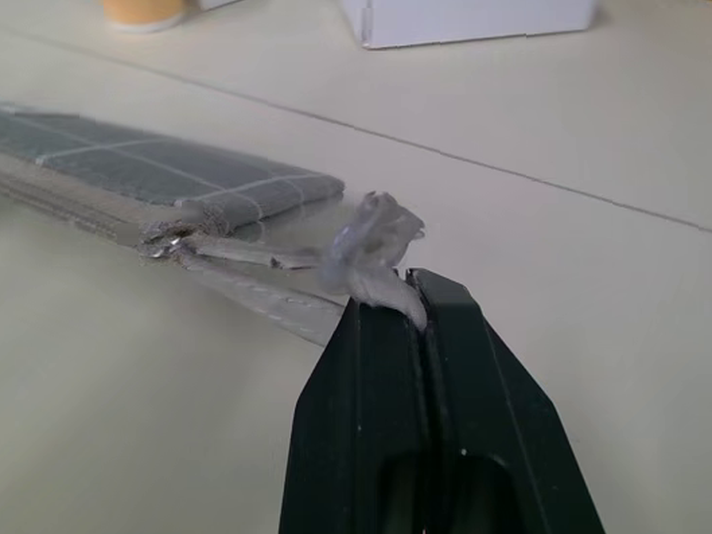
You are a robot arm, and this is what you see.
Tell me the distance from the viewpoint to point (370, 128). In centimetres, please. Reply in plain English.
Point (370, 128) lies at roughly 29.7 cm from the camera.
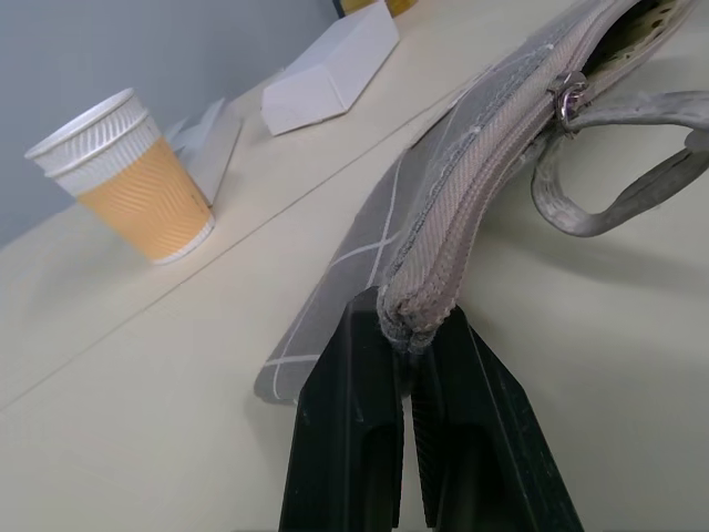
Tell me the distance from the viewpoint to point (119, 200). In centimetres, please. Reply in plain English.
Point (119, 200) lies at roughly 28.1 cm from the camera.
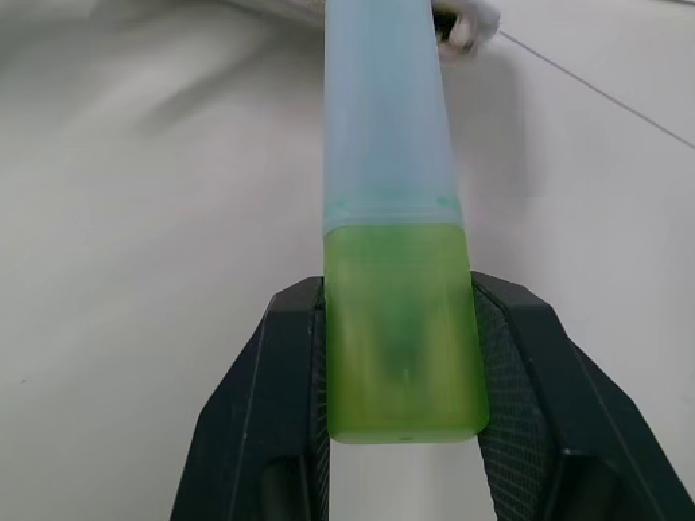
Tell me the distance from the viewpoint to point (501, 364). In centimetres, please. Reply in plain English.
Point (501, 364) lies at roughly 7.3 cm from the camera.
